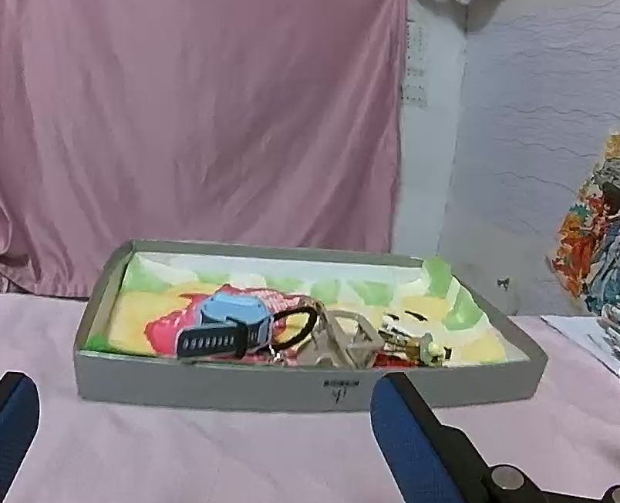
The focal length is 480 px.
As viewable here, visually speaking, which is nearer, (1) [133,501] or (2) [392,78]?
(1) [133,501]

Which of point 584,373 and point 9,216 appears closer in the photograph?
point 584,373

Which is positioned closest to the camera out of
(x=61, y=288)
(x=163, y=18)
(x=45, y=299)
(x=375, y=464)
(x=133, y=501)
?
(x=133, y=501)

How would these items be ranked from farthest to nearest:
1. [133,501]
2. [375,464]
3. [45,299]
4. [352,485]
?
[45,299] → [375,464] → [352,485] → [133,501]

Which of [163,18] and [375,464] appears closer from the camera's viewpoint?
[375,464]

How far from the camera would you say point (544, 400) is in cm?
34.6

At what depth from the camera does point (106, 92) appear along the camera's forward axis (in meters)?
1.159

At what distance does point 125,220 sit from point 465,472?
4.361 ft

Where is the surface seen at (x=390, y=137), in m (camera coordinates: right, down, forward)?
(0.251, -0.337, 1.390)

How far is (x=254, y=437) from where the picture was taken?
0.265m

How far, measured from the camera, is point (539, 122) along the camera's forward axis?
1.101 m

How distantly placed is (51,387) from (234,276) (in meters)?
0.260

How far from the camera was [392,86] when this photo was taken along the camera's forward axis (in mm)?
1345

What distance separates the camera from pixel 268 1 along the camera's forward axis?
1.178m

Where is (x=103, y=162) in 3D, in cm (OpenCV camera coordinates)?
(-56.7, -25.4, 121.5)

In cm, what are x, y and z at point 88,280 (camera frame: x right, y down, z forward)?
(-64.8, 8.8, 128.4)

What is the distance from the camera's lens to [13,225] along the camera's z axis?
3.734ft

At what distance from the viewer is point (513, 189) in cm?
121.3

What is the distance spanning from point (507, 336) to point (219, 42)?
1096 mm

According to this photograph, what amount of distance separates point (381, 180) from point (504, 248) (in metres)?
0.425

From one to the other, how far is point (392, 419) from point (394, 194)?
54.38 inches

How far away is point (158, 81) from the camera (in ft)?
3.895

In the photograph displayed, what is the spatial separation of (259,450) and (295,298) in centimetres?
22.8
